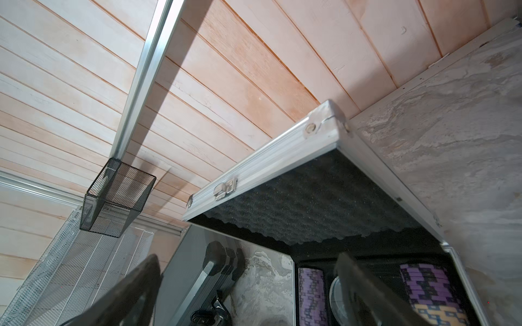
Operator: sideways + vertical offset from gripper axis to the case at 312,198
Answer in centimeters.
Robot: 5.9 right, 2.2 down
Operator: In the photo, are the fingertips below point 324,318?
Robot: no
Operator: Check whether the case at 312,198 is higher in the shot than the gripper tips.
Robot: yes
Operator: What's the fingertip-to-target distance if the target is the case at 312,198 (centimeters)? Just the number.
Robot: 10.3
